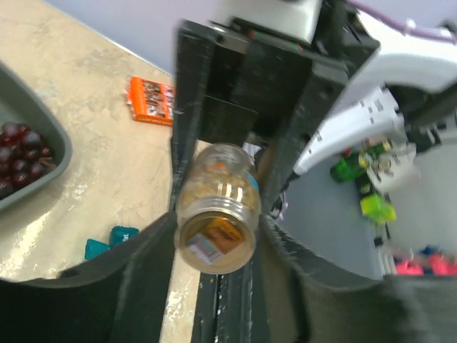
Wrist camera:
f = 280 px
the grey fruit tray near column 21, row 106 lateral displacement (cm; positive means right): -30.1
